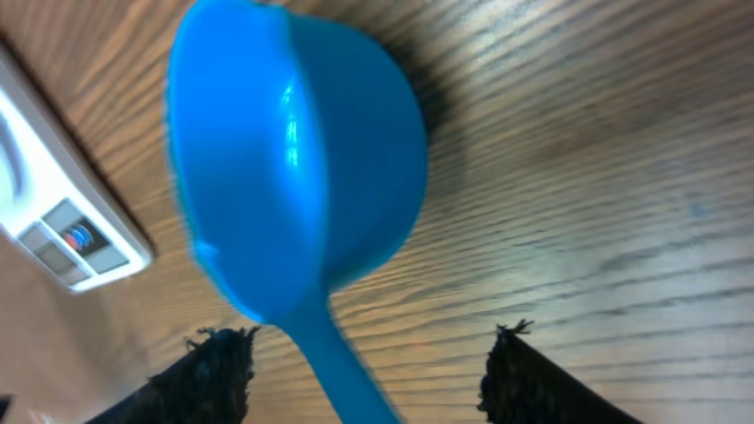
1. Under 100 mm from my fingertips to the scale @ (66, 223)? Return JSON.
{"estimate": false}
